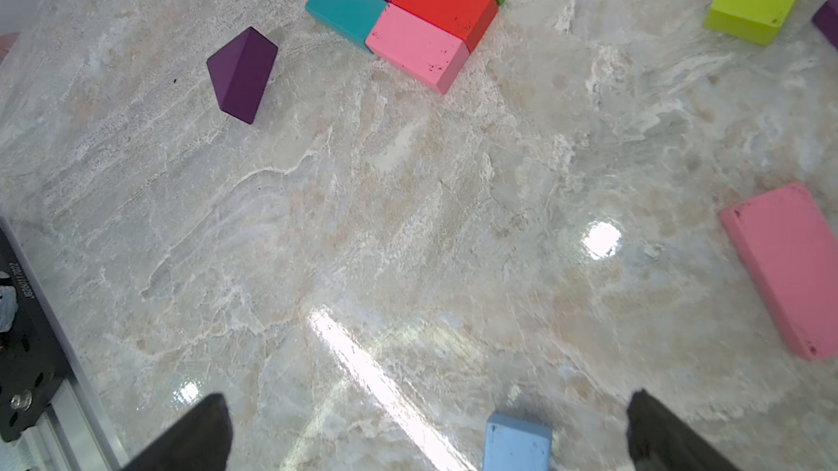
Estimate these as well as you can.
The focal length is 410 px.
Work out how far the purple prism @ x=241, y=61 is from the pink brick @ x=823, y=308. In millimeters, please.
Best guess: 328 mm.

Compute the real length of the purple prism @ x=241, y=61. In millimeters, please.
close to 57 mm

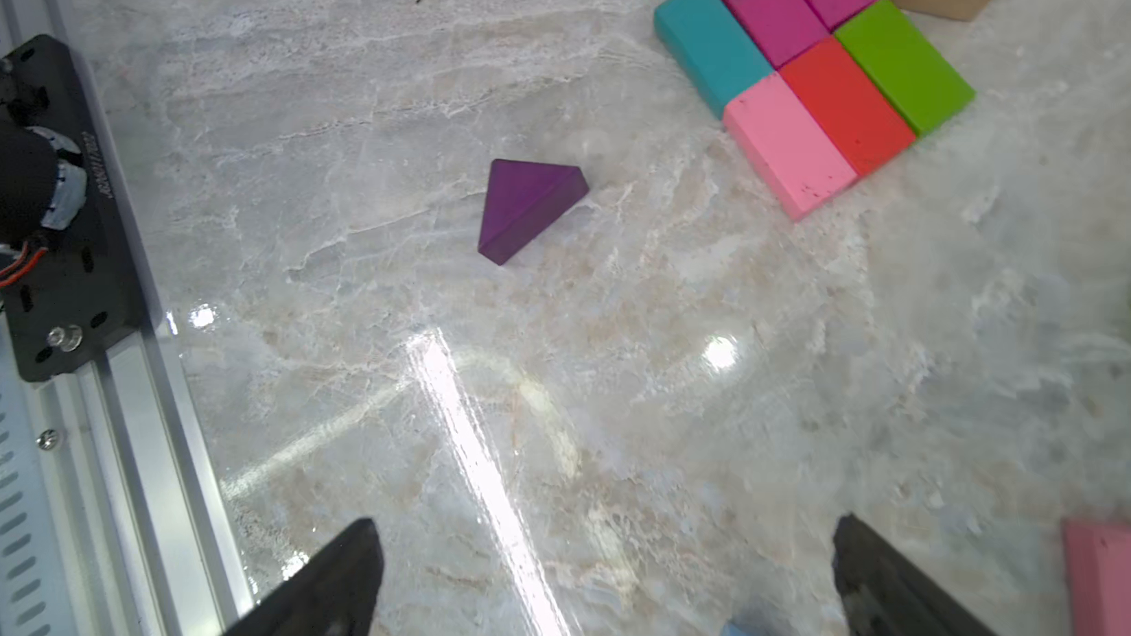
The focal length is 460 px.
Work out how far the green brick @ x=887, y=46 is from the pink brick @ x=801, y=166. In millimeters, please.
Best guess: 67 mm.

Compute the real length of the pink brick @ x=801, y=166. In millimeters, please.
close to 60 mm

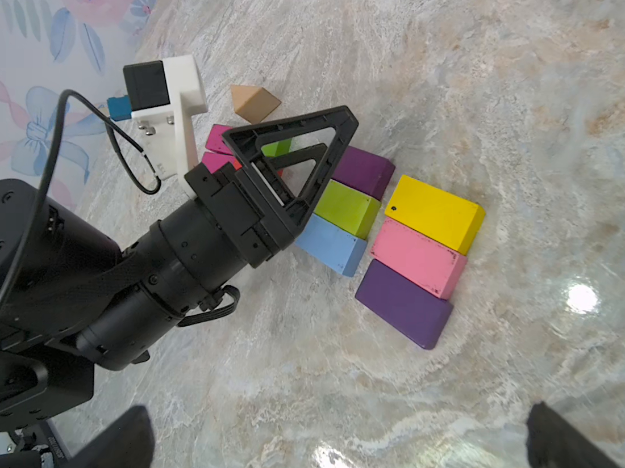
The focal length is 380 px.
Work out how far the yellow block @ x=424, y=206 is from the pink brick @ x=405, y=249. In millimeters, please.
Best guess: 30 mm.

Compute the real length of the yellow block @ x=424, y=206. In millimeters, please.
close to 63 mm

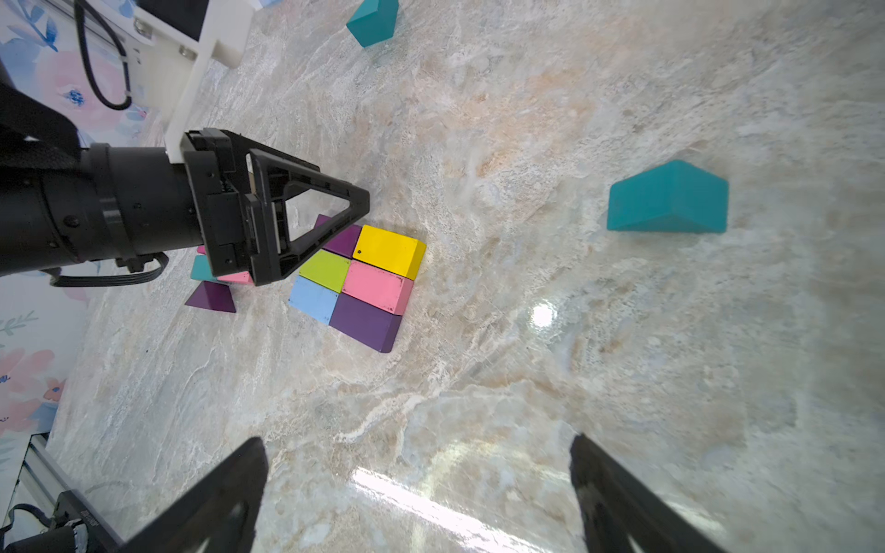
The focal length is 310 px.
Work out how far the purple prism @ x=367, y=323 is from the teal block @ x=674, y=198. In millimeters, please.
Best guess: 216 mm.

